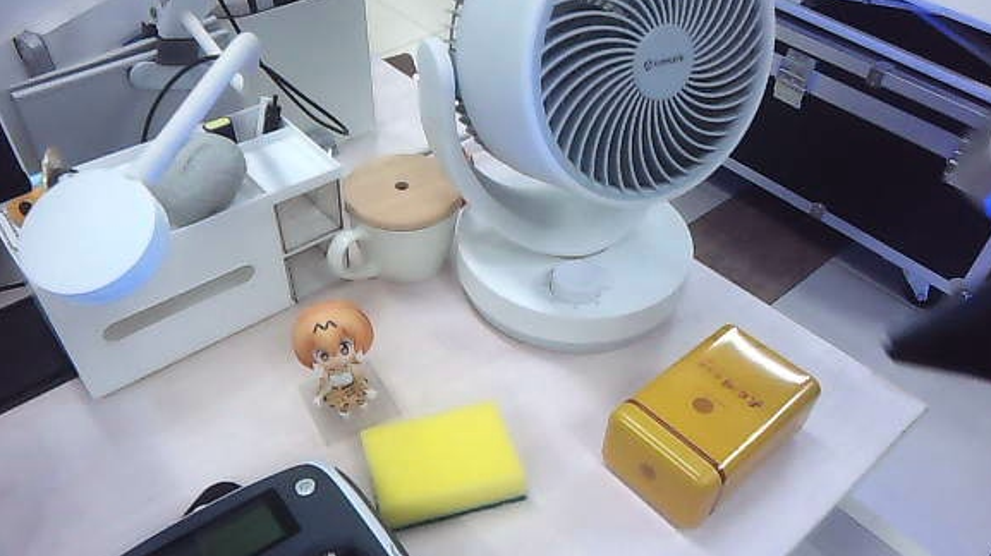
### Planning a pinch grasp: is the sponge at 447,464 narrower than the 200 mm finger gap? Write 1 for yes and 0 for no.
1

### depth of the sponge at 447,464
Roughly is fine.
531 mm.

